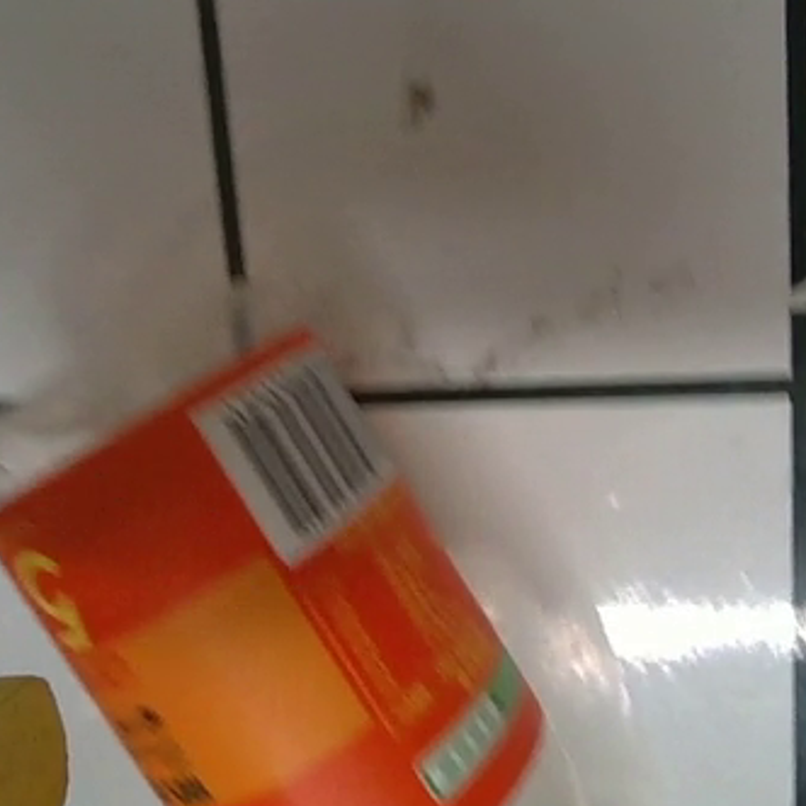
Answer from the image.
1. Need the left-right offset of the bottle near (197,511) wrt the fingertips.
Left 37mm.
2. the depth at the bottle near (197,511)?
128mm.
